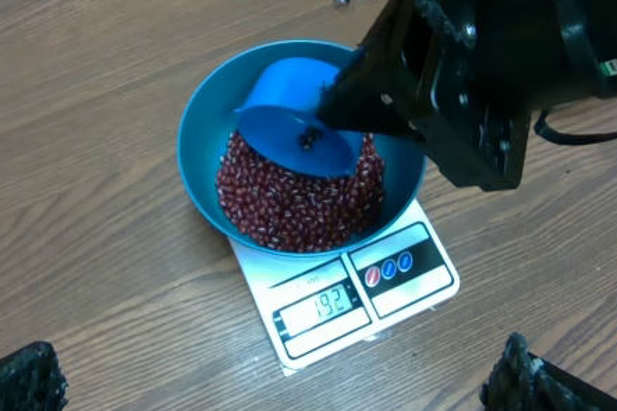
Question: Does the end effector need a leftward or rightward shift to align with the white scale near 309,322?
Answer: right

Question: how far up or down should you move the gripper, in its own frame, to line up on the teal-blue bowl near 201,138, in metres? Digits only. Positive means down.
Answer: 0.028

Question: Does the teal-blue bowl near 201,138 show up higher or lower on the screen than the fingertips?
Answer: higher

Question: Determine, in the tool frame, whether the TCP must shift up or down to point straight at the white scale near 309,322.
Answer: down

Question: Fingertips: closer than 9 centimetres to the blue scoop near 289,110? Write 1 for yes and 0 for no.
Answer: 0

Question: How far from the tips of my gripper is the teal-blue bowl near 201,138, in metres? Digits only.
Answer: 0.259

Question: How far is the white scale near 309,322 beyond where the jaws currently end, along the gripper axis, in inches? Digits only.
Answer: 7.7

